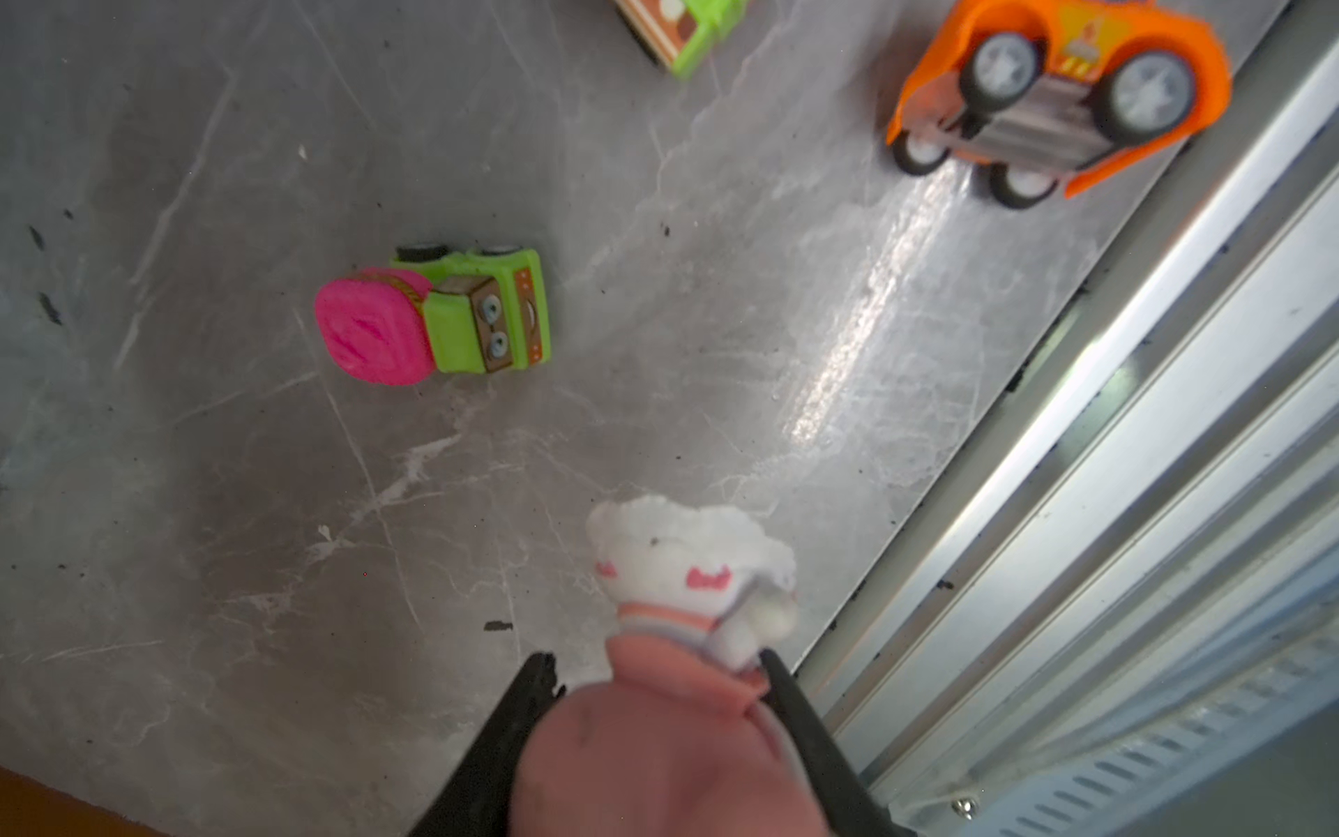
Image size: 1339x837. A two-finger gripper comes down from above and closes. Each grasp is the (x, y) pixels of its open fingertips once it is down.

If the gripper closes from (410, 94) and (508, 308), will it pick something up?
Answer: No

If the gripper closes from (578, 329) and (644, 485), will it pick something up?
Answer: No

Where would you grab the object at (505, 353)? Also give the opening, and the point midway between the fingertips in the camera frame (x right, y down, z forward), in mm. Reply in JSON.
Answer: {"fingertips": [[444, 202], [476, 391]], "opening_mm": 50, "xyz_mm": [-54, -28, 133]}

